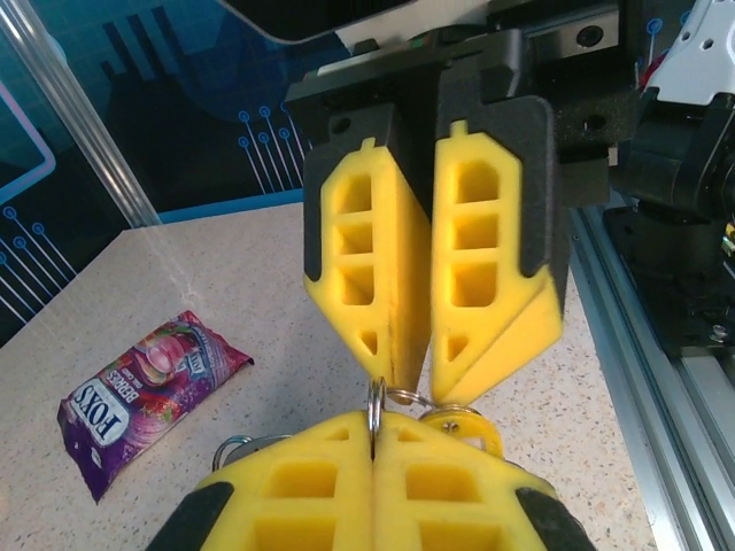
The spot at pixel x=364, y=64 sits 0.124 meters from the camera.
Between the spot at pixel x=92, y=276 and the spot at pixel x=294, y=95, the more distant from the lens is the spot at pixel x=92, y=276.
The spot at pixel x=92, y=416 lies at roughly 0.396 meters from the camera.
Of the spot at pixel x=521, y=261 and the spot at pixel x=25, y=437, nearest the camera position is the spot at pixel x=521, y=261.
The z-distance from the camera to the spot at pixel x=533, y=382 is 0.340 meters.
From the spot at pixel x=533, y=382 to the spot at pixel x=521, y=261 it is 0.277 meters.
